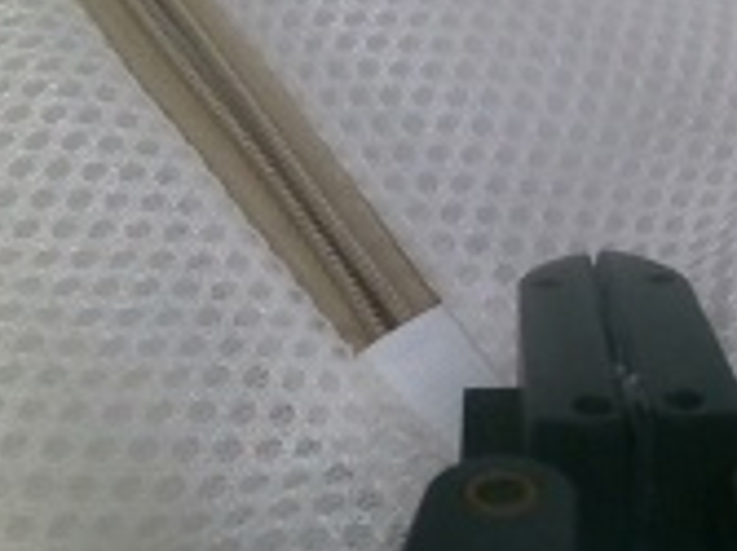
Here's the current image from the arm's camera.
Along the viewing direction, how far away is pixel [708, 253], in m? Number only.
0.097
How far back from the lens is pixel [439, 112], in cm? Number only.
11.2
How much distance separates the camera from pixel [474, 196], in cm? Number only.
10.5
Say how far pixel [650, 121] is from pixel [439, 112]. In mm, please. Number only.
25
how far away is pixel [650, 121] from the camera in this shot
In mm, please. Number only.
112
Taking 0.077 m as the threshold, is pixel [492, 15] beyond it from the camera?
Yes
